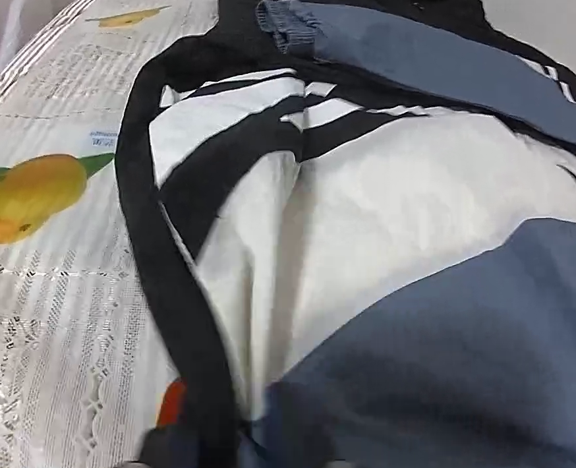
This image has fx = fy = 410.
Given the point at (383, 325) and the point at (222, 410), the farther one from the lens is the point at (383, 325).
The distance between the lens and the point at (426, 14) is 47.2 centimeters.
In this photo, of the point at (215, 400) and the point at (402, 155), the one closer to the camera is the point at (215, 400).
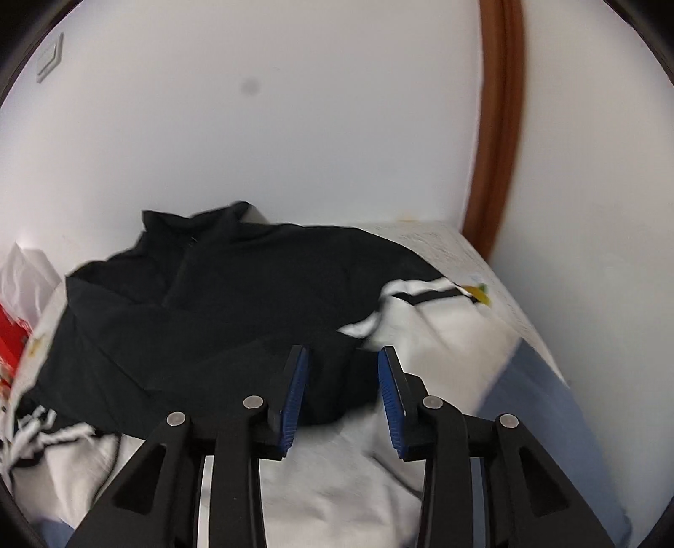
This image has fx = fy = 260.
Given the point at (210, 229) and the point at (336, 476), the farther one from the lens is the point at (210, 229).
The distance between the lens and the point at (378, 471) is 15.5 centimeters.
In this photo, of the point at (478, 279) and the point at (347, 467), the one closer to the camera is the point at (347, 467).
